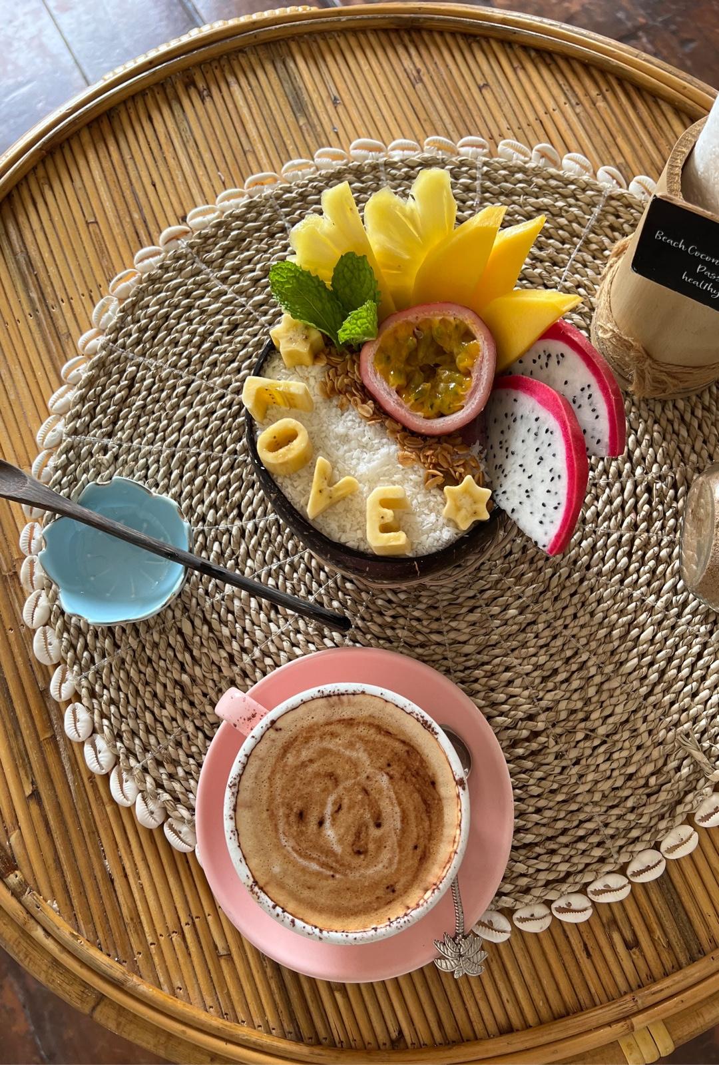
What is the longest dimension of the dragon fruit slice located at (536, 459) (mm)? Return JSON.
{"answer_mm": 80}

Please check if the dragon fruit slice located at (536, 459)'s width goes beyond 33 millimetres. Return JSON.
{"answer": true}

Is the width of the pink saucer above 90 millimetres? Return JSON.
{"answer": true}

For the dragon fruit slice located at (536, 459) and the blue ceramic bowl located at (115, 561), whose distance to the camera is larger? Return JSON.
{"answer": "blue ceramic bowl"}

